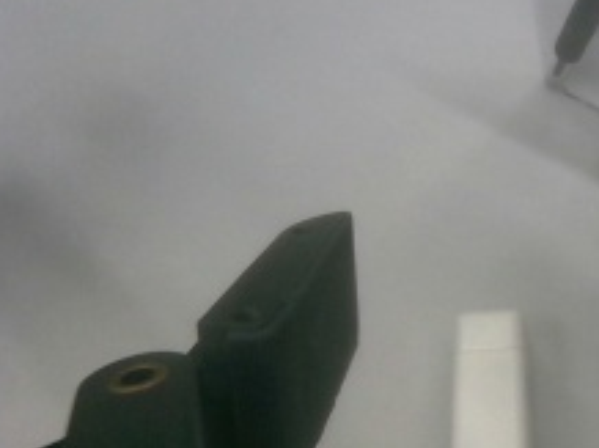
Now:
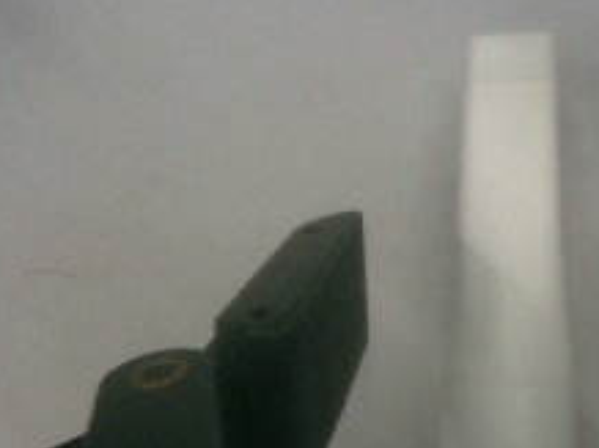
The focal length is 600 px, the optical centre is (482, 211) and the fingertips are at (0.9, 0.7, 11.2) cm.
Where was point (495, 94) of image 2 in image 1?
[477, 361]
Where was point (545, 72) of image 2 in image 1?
[514, 342]
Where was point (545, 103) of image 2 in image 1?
[515, 366]
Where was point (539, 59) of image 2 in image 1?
[509, 331]
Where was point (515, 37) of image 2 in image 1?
[490, 314]
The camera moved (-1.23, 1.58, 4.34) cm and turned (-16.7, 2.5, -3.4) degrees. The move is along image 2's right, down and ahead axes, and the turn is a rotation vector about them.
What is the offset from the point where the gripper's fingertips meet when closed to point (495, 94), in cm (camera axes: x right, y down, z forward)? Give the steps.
Same point in image 1: (477, 361)
Lens distortion: small
Corrected for the turn = (477, 361) rotated by (16.7, -2.5, 3.4) degrees = (448, 182)
Shift in y = 182 - 94 = 88 px
Pixels from centre = 182 - 211 = -29 px
Depth = (focal length × move down - pixels from centre × move ahead) / shift = (600 × 1.58 - (-29) × 4.34) / 88 = (948 - (-125.86)) / 88 = 1073.86 / 88 = 12.2 cm
Right of the camera = (x - centre x) × depth / focal length = (495 - 482) × 12.2 / 600 = 0.3 cm
Down from the camera = (y - centre y) × depth / focal length = (94 - 211) × 12.2 / 600 = -2.4 cm
From the fingertips = (right, down, depth) - fingertips = (0.3, -2.4, 12.2) - (0.9, 0.7, 11.2) = (-0.6, -3.1, 1.0) cm
Between the fingers? no
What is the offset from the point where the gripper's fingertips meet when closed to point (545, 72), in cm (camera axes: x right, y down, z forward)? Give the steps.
Same point in image 1: (514, 342)
Lens distortion: small
Corrected for the turn = (514, 342) rotated by (16.7, -2.5, 3.4) degrees = (485, 166)
Shift in y = 166 - 72 = 94 px
Pixels from centre = 166 - 211 = -45 px
Depth = (focal length × move down - pixels from centre × move ahead) / shift = (600 × 1.58 - (-45) × 4.34) / 94 = (948 - (-195.3)) / 94 = 1143.3 / 94 = 12.2 cm
Right of the camera = (x - centre x) × depth / focal length = (545 - 482) × 12.2 / 600 = 1.3 cm
Down from the camera = (y - centre y) × depth / focal length = (72 - 211) × 12.2 / 600 = -2.8 cm
From the fingertips = (right, down, depth) - fingertips = (1.3, -2.8, 12.2) - (0.9, 0.7, 11.2) = (0.4, -3.5, 1.0) cm
Between the fingers? no
